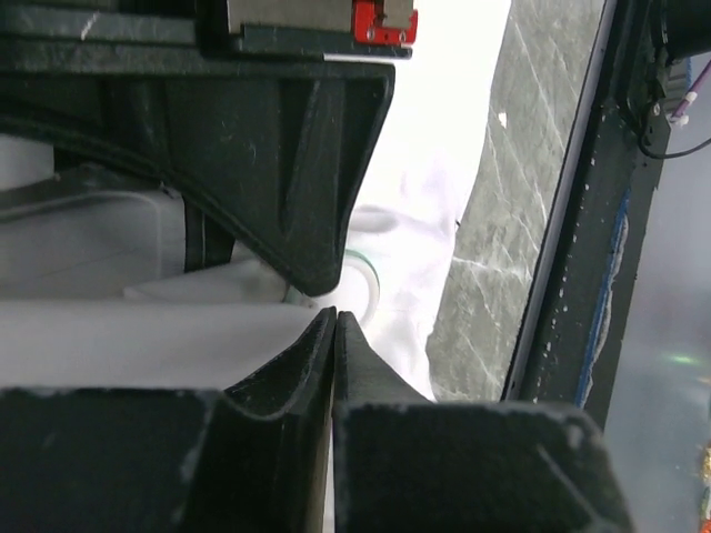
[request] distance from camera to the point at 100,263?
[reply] Somewhere near 127 millimeters.
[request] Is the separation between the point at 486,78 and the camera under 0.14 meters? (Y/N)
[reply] N
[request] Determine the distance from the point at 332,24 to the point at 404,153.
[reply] About 110 millimeters.
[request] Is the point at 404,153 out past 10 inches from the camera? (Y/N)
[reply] N
